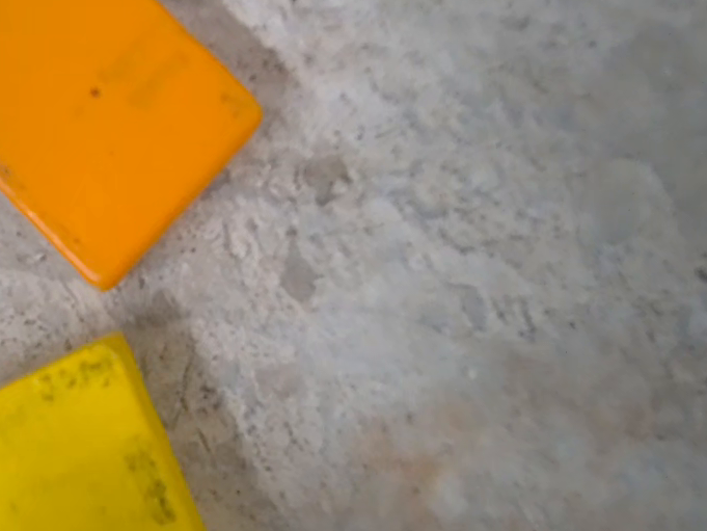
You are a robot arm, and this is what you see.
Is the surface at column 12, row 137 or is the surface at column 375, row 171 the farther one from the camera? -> That's the surface at column 375, row 171.
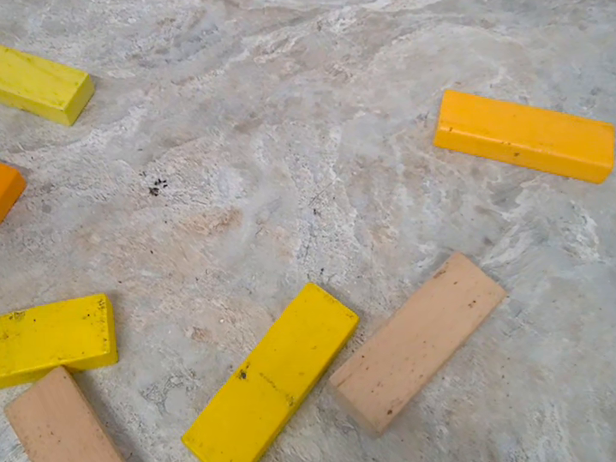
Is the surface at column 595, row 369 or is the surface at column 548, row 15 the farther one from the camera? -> That's the surface at column 548, row 15.
